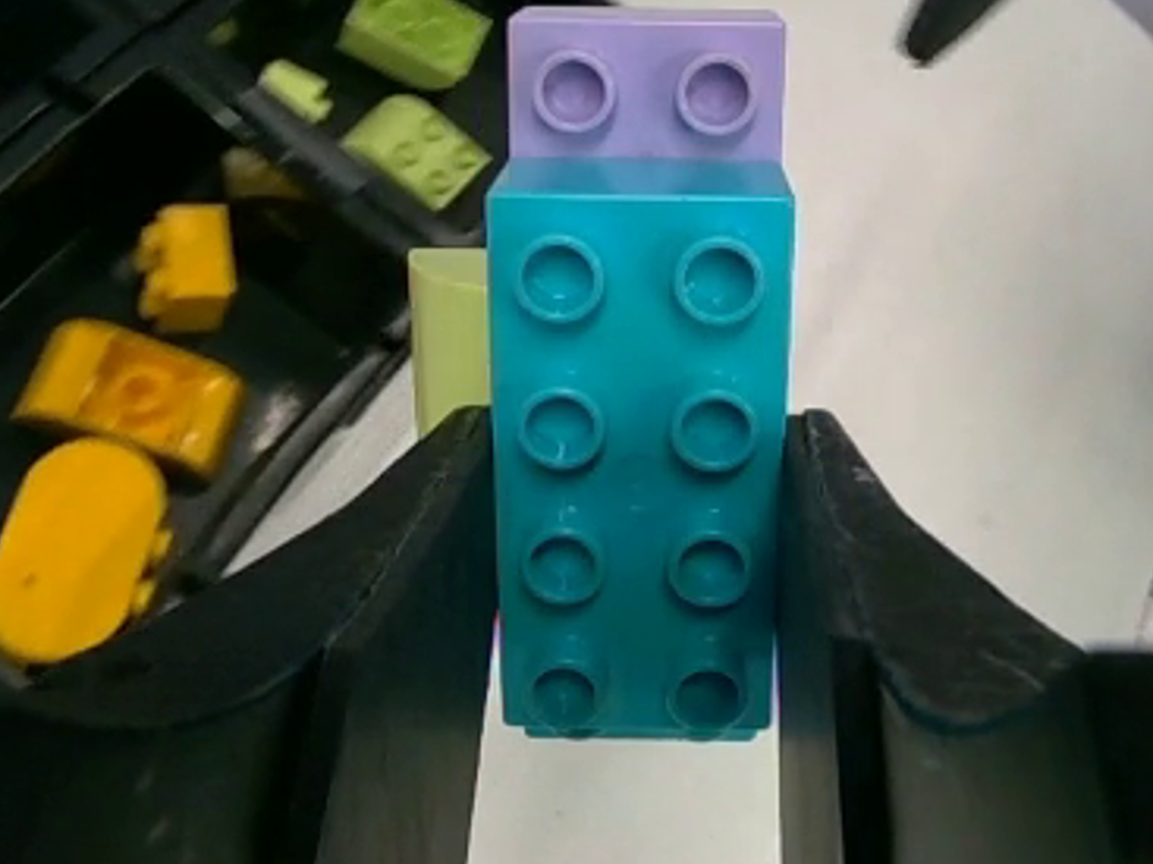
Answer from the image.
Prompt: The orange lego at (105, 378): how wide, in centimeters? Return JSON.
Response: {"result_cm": 3.2}

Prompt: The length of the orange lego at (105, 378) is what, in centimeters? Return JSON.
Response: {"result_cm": 6.0}

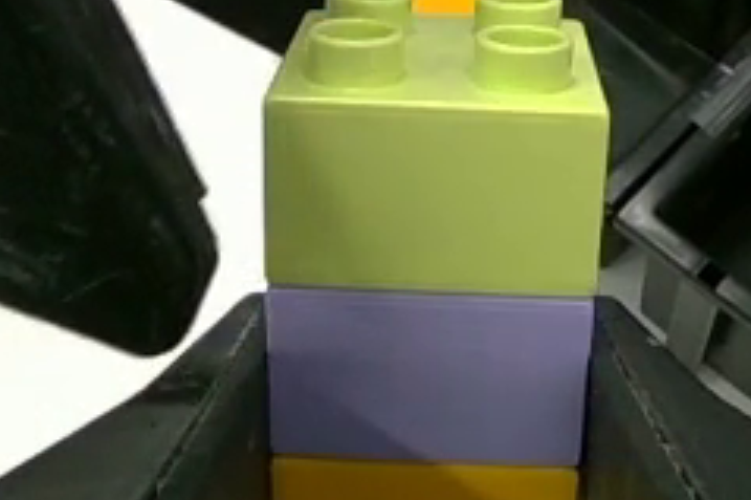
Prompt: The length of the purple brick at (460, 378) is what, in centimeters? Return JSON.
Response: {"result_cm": 3.1}

